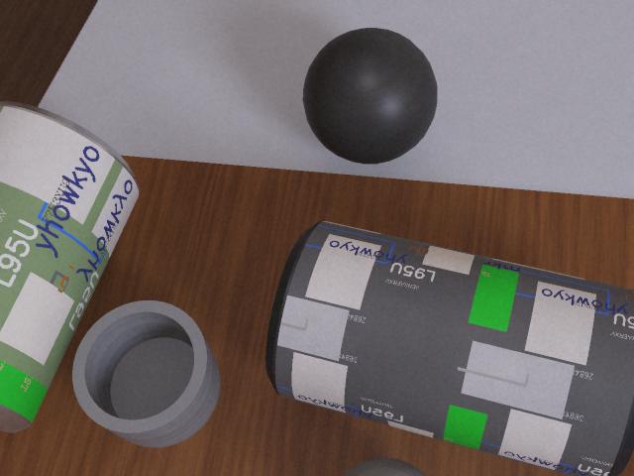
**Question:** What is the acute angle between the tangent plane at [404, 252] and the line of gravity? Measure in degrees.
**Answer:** 55

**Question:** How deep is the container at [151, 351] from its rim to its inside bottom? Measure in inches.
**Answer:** 1

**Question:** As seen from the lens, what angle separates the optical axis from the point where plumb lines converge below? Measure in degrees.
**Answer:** 27

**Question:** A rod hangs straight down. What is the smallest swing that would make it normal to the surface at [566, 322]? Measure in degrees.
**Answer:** 10

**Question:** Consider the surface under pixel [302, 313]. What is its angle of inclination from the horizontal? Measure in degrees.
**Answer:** 21

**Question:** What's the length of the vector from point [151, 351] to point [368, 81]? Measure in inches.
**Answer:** 5

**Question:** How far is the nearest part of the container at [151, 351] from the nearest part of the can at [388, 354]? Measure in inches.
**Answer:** 1

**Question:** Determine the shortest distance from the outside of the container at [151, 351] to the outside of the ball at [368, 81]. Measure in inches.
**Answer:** 4

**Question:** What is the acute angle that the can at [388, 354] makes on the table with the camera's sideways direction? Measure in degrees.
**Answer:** 17

